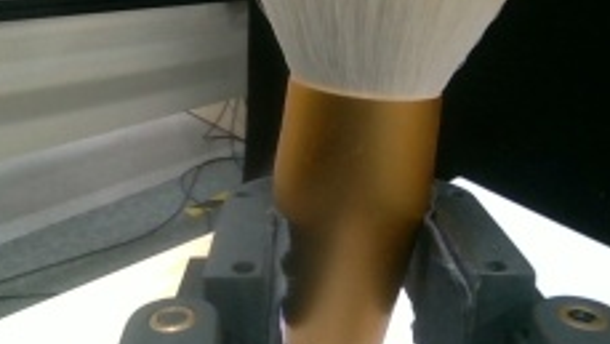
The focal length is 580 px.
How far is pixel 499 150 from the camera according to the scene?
1.18m

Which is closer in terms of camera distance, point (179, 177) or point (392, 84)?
point (392, 84)

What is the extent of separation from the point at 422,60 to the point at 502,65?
1.13 meters

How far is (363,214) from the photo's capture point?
8.6 centimetres

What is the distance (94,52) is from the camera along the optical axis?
1.51 metres

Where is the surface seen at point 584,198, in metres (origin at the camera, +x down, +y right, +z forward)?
(0.050, 0.518, 1.080)

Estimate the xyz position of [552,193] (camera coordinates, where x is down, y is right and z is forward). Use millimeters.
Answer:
(42, 476, 1121)

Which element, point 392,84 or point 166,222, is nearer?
point 392,84

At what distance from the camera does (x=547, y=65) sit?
107.3cm

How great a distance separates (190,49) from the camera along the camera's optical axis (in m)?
1.75

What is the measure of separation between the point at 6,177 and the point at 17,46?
38.9cm

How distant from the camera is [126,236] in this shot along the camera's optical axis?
1.65 meters

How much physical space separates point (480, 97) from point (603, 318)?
116.4cm

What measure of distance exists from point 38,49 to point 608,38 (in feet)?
4.02

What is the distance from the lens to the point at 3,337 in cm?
41.2

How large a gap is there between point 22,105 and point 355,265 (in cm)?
151.0

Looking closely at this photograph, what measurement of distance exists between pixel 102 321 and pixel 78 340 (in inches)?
1.00

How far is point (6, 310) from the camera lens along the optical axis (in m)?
1.31

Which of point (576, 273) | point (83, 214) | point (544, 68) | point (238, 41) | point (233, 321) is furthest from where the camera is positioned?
point (238, 41)

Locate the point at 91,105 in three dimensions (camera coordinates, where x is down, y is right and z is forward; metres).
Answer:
(-0.181, -0.582, 1.568)

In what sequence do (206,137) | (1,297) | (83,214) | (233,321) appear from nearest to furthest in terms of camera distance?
(233,321), (1,297), (83,214), (206,137)

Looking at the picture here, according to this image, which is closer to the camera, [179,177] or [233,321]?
[233,321]

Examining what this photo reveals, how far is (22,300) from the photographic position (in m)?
1.35
